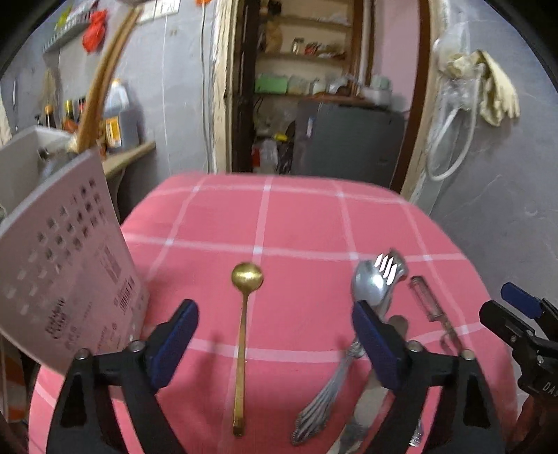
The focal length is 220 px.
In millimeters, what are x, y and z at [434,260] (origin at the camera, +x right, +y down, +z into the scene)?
(192, 21, 206)

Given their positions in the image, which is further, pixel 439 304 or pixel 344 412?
pixel 439 304

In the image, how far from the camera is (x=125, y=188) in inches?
26.38

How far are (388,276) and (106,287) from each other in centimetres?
22.5

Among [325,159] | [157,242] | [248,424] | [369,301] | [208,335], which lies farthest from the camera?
[325,159]

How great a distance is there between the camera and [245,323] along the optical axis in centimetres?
15.8

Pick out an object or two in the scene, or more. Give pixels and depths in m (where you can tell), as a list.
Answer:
- gold spoon [242,335]: 0.149 m
- white caddy [66,279]

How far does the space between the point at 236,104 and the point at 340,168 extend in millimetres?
611

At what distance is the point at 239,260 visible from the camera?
206 mm

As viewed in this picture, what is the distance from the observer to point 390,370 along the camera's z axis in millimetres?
61

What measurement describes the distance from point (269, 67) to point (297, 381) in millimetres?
2019

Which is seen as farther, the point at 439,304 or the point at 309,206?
the point at 309,206

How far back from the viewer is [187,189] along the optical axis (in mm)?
288

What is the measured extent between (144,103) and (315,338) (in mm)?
761

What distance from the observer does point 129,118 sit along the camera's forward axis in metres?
0.453

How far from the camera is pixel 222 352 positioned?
13.7 centimetres

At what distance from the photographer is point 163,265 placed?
0.194m

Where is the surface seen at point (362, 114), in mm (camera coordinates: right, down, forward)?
(409, -605, 822)
